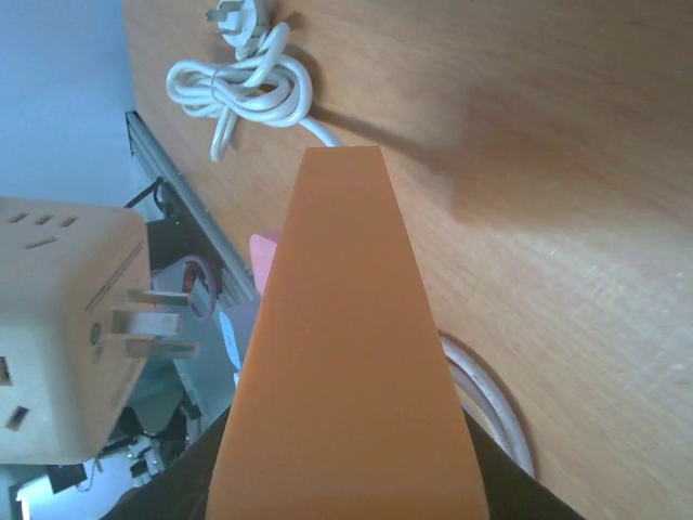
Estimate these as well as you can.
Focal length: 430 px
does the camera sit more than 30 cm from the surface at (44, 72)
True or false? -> true
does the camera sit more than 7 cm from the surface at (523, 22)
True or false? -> true
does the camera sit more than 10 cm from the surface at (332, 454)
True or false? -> false
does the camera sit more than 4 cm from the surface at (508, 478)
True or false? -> true
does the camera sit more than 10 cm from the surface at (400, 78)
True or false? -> true
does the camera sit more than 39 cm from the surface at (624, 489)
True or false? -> false
